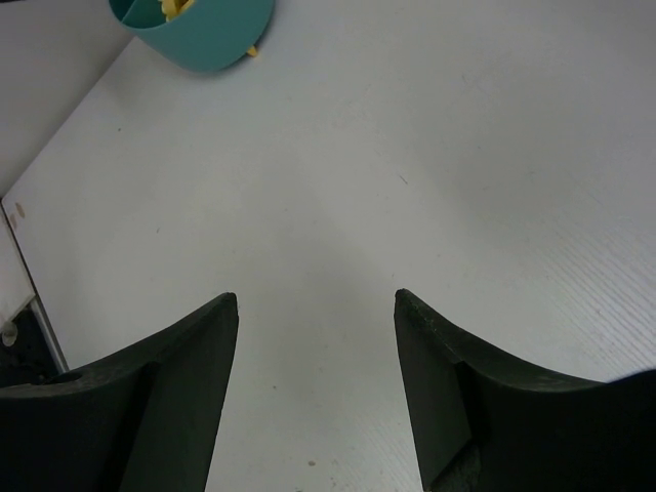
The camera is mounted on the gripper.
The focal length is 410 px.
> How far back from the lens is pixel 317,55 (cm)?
About 39.7 centimeters from the camera.
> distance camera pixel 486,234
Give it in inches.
Maybe 12.3 inches.
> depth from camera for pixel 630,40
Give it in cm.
It's about 29.4 centimeters away.
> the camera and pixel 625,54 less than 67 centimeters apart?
Yep.
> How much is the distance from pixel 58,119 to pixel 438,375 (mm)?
It's about 643 millimeters.
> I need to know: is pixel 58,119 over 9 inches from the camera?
Yep.
